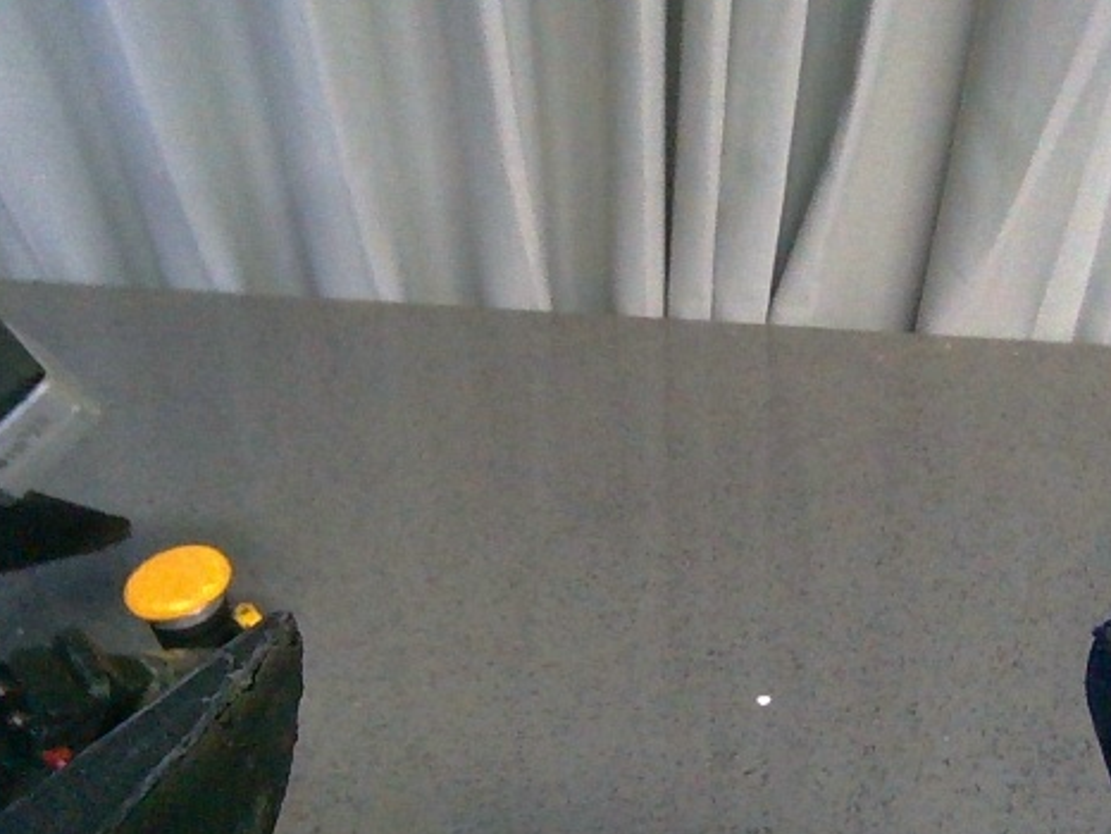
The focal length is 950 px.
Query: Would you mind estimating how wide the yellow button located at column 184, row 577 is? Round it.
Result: Looks like 0.04 m.
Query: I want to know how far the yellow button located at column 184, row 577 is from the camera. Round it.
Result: Roughly 0.36 m from the viewpoint.
